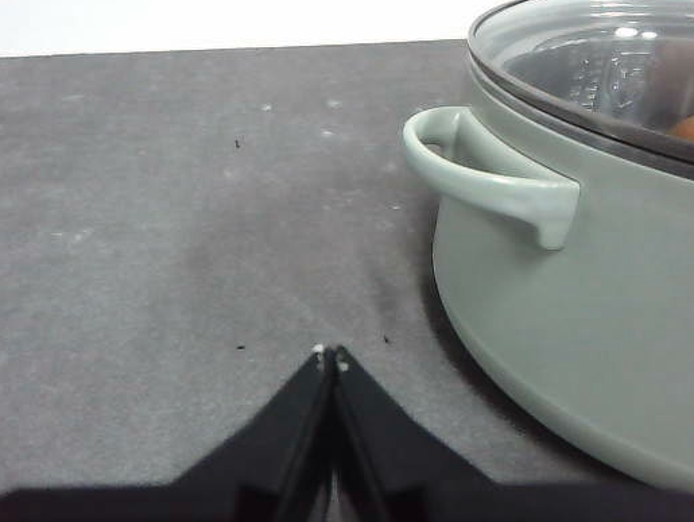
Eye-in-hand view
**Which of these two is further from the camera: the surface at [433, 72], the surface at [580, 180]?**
surface at [433, 72]

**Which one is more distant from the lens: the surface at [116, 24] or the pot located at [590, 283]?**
surface at [116, 24]

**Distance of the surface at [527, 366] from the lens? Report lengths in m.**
0.240

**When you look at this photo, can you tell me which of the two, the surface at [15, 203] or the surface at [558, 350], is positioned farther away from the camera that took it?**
surface at [15, 203]

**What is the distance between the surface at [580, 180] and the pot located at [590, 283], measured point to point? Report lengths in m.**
0.035

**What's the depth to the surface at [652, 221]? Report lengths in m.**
0.182

